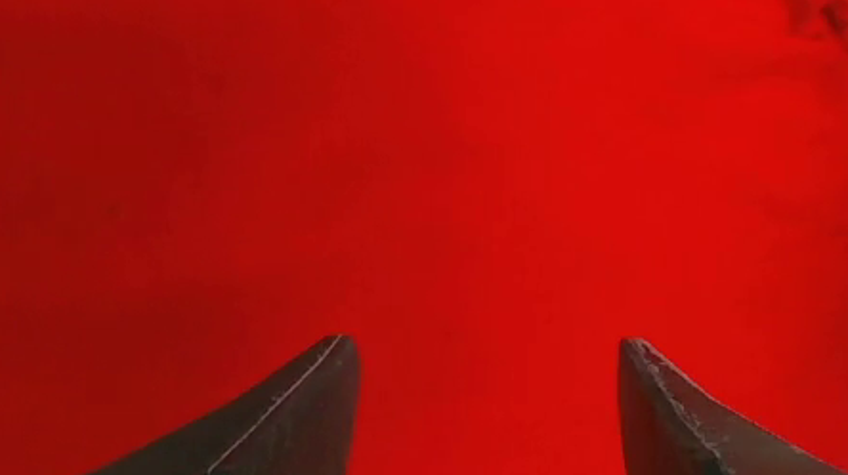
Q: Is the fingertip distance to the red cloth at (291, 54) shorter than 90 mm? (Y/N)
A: N
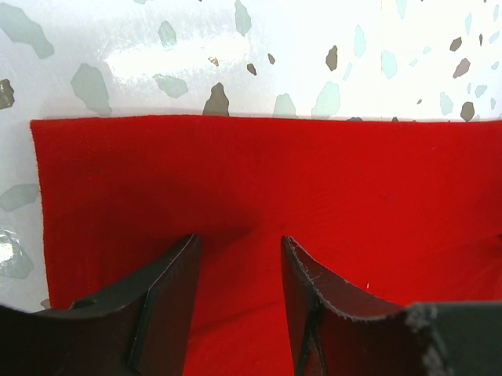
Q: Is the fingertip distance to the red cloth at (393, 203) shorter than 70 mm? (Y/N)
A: N
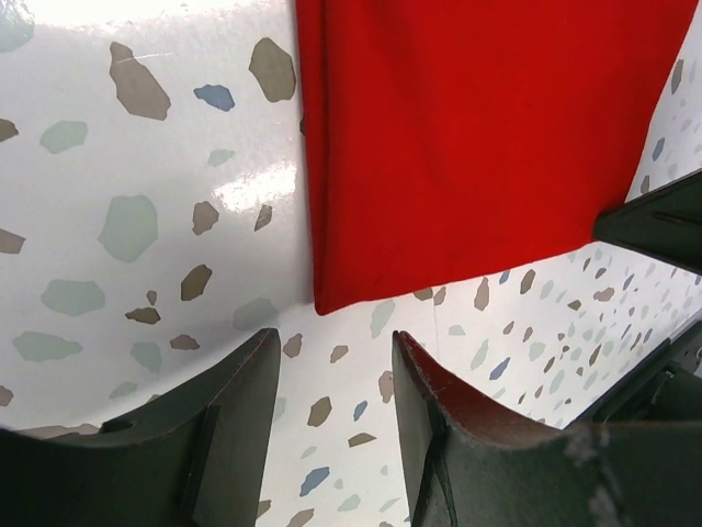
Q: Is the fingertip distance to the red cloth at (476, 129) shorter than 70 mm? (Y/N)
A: N
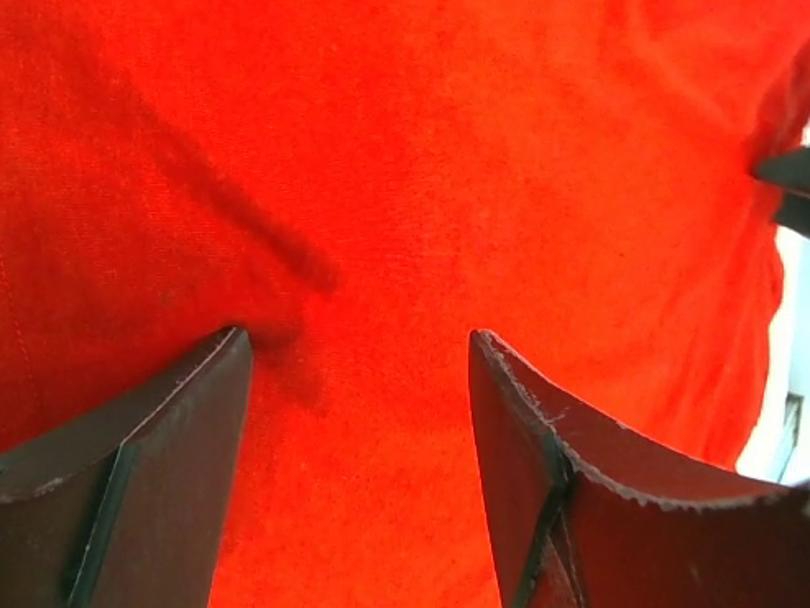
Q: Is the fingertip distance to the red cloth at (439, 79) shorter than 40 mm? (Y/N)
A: N
